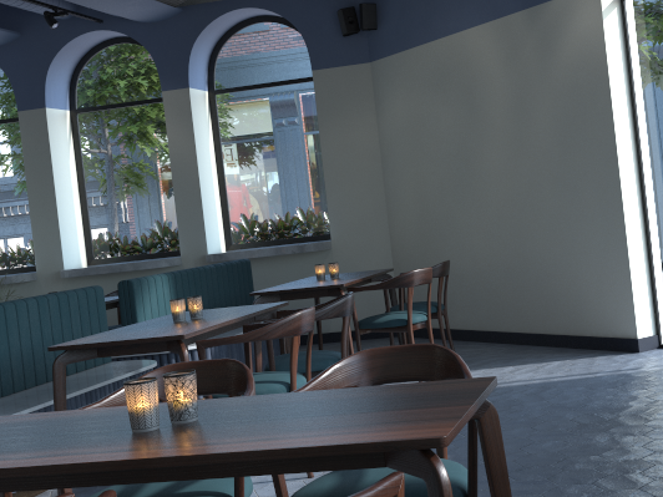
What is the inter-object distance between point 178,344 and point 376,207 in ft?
18.8

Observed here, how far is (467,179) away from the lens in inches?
373

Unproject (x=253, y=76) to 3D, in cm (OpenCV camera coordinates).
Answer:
(-80, -179, 1158)

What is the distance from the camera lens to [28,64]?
38.6ft

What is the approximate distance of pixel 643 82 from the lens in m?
7.78

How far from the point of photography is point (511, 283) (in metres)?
9.10

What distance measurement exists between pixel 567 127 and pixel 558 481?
4198 millimetres

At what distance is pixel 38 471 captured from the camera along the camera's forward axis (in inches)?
95.0

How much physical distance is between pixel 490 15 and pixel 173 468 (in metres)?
7.07

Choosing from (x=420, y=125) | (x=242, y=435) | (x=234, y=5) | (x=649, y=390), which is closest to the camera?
(x=242, y=435)

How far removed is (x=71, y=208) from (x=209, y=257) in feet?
6.26

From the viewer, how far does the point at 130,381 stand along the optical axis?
8.89 ft

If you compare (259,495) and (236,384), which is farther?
(259,495)

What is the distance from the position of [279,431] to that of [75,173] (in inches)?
399

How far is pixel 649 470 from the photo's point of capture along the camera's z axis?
458 cm

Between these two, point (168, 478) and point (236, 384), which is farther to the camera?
point (236, 384)

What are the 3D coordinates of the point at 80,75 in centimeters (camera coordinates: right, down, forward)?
(-268, -186, 1215)

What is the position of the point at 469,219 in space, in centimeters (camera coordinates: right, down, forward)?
(119, -25, 953)

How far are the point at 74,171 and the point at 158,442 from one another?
10.0 meters

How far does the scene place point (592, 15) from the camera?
787cm

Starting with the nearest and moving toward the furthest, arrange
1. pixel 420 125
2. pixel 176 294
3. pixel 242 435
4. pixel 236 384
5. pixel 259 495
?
pixel 242 435 → pixel 236 384 → pixel 259 495 → pixel 176 294 → pixel 420 125

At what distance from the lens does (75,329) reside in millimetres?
6911

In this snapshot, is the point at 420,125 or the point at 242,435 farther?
the point at 420,125
